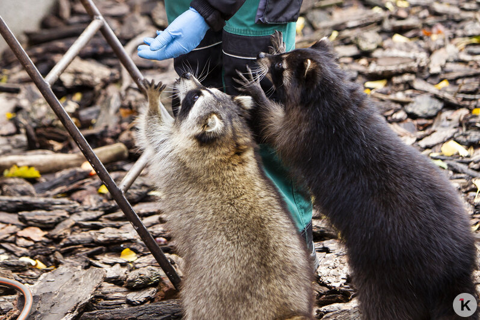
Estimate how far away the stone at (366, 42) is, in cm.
1284.4
